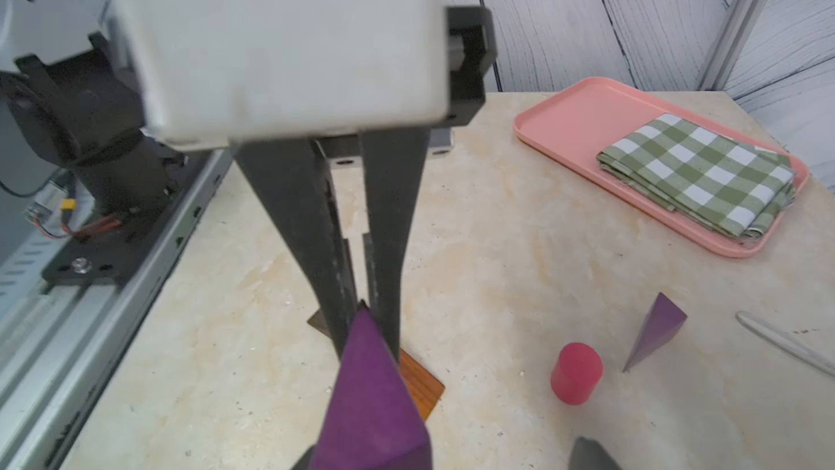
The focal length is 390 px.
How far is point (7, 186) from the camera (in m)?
0.372
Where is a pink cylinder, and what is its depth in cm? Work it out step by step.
Pixel: (577, 372)
Opposite edges: (563, 400), (589, 346)
Size in pixels = sqrt((589 - 563)**2 + (400 - 346)**2) = 60 px
Actual size ~ 4.0 cm
Distance from the camera = focal length * actual size / size in pixels = 390 * 4.0 / 60 = 26.0 cm
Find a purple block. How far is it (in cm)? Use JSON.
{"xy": [666, 317], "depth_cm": 28.9}
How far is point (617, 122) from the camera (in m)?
0.538
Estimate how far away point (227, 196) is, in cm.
41.6
